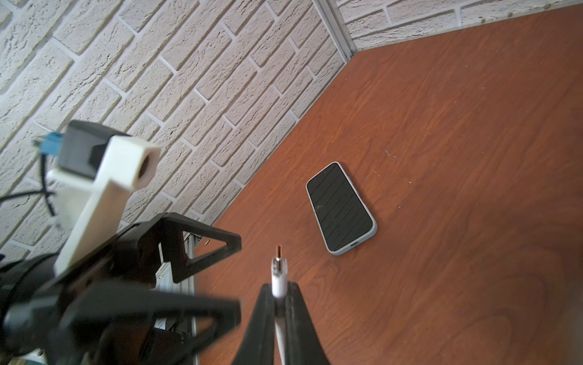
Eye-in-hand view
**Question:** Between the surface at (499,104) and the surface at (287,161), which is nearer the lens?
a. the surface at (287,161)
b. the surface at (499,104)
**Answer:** b

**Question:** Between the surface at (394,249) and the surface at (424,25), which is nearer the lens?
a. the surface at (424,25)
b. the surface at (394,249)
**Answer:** b

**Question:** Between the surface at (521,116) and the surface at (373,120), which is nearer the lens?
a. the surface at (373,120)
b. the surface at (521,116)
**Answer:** b

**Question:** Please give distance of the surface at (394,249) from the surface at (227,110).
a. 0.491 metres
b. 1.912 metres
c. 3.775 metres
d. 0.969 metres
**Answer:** a

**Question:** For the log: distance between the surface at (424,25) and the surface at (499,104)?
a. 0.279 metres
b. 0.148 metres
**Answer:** a

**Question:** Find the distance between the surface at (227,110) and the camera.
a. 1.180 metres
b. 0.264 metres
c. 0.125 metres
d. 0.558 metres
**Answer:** d

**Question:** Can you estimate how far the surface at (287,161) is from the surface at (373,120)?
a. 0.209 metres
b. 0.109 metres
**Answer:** a

